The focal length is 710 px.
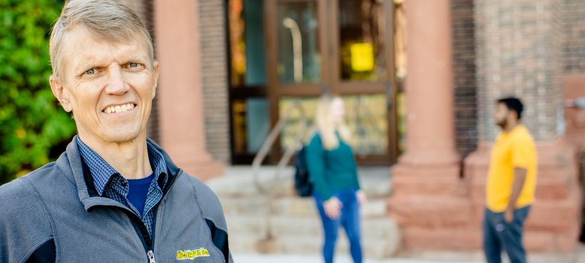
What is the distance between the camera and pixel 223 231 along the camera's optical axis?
1942mm

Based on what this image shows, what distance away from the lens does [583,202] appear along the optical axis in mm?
8541

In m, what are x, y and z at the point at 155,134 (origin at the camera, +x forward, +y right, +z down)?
(10.08, -1.94, 0.05)

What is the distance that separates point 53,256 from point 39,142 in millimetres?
7508

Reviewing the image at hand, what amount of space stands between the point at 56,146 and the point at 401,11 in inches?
202

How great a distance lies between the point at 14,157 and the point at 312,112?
419cm

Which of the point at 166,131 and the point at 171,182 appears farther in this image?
the point at 166,131

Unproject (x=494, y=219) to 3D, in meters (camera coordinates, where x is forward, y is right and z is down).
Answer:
(5.36, 1.53, 0.67)

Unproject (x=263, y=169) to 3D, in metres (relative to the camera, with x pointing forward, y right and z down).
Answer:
(10.11, -0.42, 0.55)

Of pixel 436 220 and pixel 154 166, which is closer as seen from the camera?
pixel 154 166

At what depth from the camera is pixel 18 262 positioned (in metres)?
1.55

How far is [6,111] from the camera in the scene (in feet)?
27.9

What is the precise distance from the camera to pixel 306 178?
5.96 metres

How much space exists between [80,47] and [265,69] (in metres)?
9.21

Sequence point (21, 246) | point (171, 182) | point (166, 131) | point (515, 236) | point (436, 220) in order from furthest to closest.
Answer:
point (166, 131) > point (436, 220) > point (515, 236) > point (171, 182) > point (21, 246)

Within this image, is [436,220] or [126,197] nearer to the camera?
[126,197]

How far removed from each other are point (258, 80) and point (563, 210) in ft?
17.5

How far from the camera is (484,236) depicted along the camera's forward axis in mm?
5499

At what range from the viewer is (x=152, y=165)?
1950mm

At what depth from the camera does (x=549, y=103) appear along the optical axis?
282 inches

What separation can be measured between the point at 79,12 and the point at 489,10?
6.23 meters

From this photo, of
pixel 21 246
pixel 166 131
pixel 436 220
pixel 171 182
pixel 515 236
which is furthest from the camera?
pixel 166 131

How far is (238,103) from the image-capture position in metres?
10.9
